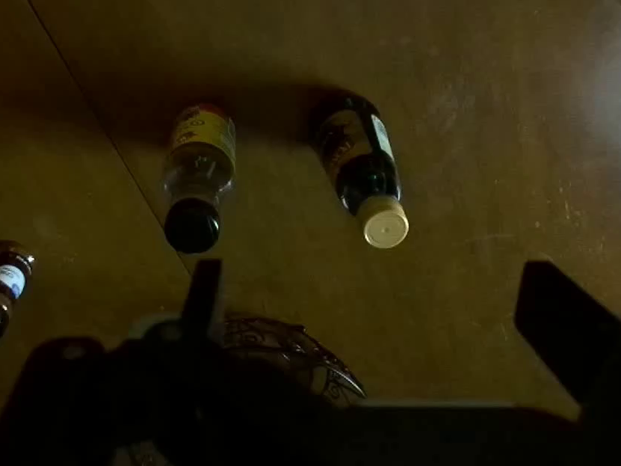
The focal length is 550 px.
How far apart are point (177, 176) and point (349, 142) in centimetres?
14.3

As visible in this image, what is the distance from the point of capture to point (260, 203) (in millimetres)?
614

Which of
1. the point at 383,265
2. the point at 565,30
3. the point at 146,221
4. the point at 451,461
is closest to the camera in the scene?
the point at 451,461

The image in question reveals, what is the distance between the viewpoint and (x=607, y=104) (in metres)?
0.590

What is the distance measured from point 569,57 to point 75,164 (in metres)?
0.512

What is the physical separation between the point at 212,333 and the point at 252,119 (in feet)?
1.485

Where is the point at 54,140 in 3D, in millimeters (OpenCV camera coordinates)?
(-266, -96, 548)

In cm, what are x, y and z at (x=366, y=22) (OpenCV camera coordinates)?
(5.2, -19.8, 51.7)

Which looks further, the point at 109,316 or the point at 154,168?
the point at 109,316

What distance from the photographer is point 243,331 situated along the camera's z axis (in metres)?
0.706

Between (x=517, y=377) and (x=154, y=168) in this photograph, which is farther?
(x=517, y=377)

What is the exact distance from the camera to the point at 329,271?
67.6 centimetres

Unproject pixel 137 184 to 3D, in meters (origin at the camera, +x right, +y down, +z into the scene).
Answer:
(-0.189, -0.053, 0.586)

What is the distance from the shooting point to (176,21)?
0.499m

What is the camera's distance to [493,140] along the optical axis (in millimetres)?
599

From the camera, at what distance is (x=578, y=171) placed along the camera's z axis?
0.631 metres

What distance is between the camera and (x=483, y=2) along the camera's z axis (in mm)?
520

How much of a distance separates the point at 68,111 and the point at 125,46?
0.302 feet

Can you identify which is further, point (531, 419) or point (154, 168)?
point (154, 168)

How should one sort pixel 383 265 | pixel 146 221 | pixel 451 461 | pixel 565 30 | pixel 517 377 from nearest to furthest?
pixel 451 461, pixel 565 30, pixel 146 221, pixel 383 265, pixel 517 377

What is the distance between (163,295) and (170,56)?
298 millimetres

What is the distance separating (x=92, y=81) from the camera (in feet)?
1.709

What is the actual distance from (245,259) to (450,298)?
0.880 ft
